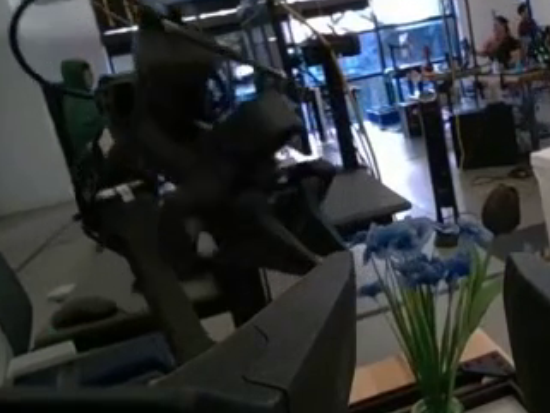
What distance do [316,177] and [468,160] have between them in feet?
15.28

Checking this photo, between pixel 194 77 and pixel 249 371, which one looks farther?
pixel 194 77

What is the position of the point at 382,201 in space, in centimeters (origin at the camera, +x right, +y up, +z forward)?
(23.7, 1.1, 119.9)

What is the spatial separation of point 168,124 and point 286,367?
1.330 feet

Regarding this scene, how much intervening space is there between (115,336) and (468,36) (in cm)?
500.1

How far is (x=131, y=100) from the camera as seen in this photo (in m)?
0.48

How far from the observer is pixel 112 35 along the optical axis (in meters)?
5.83

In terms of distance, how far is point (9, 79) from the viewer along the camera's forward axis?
19.662ft

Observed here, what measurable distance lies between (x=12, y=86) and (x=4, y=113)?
11.38 inches

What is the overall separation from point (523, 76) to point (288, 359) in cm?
501.8

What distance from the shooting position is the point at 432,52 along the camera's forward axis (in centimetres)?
531.4

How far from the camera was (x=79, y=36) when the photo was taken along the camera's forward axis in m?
5.88

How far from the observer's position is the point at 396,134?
5.43 meters

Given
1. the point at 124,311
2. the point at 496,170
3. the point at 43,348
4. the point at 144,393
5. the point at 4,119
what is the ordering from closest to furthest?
the point at 144,393, the point at 124,311, the point at 43,348, the point at 496,170, the point at 4,119

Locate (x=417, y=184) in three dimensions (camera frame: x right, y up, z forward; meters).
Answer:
(1.093, 0.170, 4.159)

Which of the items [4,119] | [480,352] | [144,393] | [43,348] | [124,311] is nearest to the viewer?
[144,393]

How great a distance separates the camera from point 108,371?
1194 mm

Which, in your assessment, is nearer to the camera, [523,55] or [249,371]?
[249,371]

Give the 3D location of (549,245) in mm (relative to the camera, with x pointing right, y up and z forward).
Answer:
(1578, -234, 3003)

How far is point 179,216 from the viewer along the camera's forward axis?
1.289ft

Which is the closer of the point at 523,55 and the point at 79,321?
the point at 79,321

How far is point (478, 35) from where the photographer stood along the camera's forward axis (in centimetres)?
524.7

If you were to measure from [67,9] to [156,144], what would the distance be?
19.755 ft
